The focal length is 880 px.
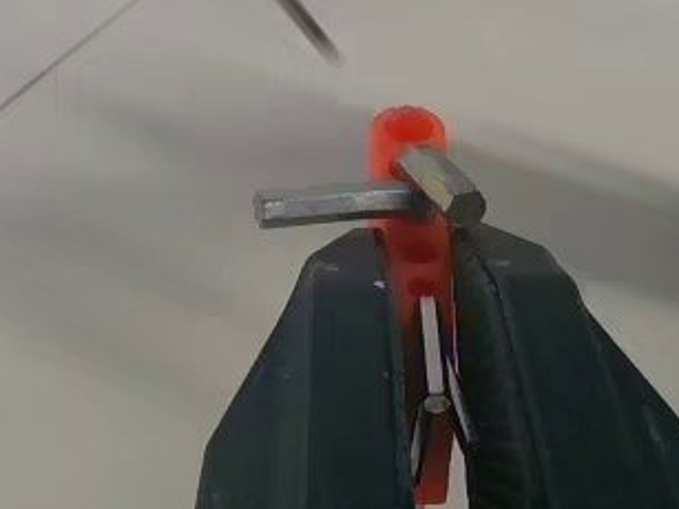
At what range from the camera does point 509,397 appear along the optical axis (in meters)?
0.07

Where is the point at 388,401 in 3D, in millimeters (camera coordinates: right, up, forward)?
(4, -11, 67)

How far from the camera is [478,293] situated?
0.261 ft

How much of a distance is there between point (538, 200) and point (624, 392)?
0.28m

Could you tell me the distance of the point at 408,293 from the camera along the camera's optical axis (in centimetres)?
9.8

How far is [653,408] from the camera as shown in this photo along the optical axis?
0.07m

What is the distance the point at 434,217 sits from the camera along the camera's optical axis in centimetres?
9.7

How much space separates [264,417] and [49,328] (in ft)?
0.70

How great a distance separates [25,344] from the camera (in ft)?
0.85

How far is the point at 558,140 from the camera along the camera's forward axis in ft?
1.22

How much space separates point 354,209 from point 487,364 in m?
0.03

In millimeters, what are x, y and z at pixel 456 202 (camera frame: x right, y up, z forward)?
(12, 5, 90)

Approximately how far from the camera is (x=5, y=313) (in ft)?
0.87

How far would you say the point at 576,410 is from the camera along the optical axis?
2.63 inches

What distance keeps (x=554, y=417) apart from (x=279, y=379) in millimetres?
21

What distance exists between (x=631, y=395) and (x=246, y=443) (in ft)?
0.10

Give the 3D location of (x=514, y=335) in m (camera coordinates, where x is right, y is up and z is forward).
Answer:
(0.014, -0.007, 0.072)
